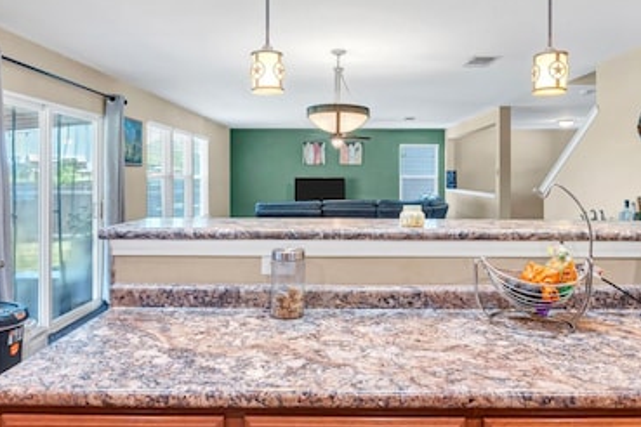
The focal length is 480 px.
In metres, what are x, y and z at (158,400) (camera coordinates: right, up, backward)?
(-0.36, -0.42, -1.14)

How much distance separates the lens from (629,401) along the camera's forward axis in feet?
3.61

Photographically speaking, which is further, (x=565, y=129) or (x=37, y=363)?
(x=565, y=129)

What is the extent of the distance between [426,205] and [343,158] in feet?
4.88

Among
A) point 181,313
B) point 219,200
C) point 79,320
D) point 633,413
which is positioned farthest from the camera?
point 219,200

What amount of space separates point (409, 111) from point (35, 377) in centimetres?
673

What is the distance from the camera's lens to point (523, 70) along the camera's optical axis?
14.6 ft

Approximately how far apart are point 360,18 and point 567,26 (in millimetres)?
1407

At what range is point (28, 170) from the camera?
3965 mm

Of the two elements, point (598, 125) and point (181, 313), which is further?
point (598, 125)

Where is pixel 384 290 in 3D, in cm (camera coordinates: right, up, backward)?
(23, -27, -176)

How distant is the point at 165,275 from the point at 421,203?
5448 mm

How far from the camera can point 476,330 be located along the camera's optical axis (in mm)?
1538

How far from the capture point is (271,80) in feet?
6.74

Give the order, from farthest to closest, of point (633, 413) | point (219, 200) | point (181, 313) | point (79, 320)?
point (219, 200)
point (79, 320)
point (181, 313)
point (633, 413)

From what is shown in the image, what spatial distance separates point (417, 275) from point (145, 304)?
0.99 meters

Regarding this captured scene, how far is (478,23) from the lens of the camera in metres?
3.13

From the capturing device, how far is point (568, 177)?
14.9 ft

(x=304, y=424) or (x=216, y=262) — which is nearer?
(x=304, y=424)

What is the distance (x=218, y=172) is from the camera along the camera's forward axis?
922 centimetres

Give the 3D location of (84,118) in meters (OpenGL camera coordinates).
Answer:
(-2.23, 0.91, -4.62)

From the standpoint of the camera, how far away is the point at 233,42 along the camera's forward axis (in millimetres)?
3576

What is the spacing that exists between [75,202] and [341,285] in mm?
3753
